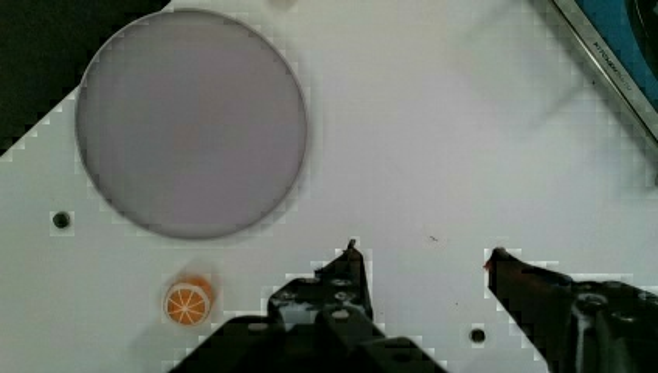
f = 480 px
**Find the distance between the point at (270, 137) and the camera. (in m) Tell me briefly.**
The estimated depth of the point at (270, 137) from the camera is 0.534 m.

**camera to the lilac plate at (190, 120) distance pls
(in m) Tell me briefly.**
In this image, the depth of the lilac plate at (190, 120) is roughly 0.532 m.

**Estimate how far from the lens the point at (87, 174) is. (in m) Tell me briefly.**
Looking through the camera, the point at (87, 174) is about 0.527 m away.

